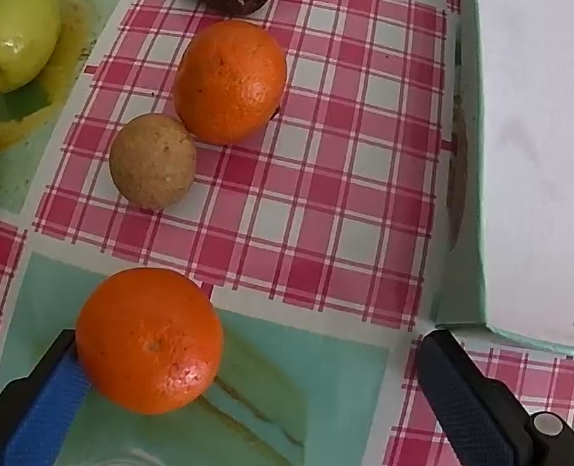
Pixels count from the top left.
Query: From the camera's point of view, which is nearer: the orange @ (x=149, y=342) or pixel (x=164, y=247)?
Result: The orange @ (x=149, y=342).
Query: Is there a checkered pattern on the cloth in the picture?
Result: Yes, there is
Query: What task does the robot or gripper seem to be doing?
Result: Picking up a round orange fruit
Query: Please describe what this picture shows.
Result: Dark gripper fingers reach in at the bottom of the view, with a round orange fruit by the left one, while another orange fruit, a small brown round item and part of a yellow-green item lie nearby on a red and white checked cloth with green areas, beside a white object on the right.
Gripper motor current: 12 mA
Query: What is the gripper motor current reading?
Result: 12 mA
